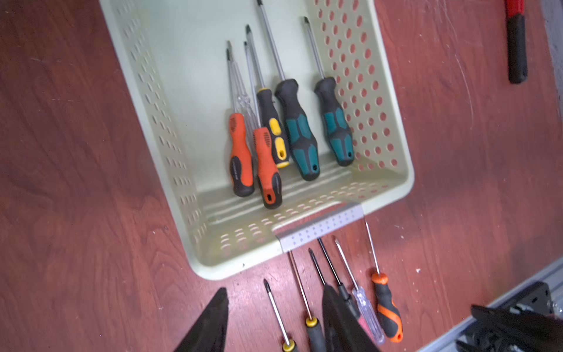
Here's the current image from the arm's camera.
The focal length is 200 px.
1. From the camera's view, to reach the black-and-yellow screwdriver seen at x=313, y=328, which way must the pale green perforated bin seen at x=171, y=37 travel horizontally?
Right.
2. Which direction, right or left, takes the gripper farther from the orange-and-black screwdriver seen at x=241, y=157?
Right.
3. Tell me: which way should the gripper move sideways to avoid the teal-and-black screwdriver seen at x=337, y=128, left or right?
Left.
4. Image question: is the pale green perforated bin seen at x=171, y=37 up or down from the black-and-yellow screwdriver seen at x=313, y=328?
Up.
